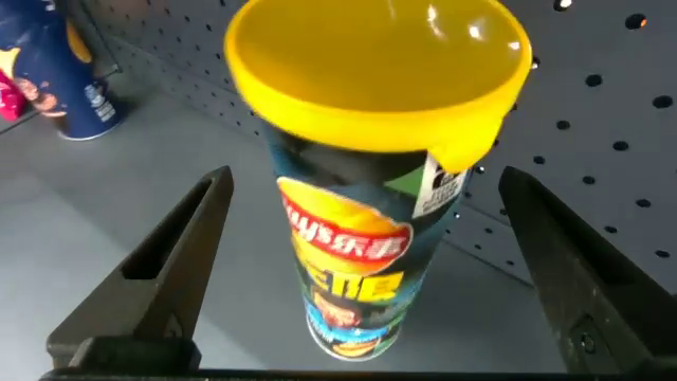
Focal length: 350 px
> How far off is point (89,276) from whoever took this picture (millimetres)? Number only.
264
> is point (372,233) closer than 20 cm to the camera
Yep.
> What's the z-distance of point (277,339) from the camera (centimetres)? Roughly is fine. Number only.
24
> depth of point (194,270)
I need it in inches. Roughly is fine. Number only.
4
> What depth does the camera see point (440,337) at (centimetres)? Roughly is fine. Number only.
24
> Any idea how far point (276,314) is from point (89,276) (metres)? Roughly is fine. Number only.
0.15
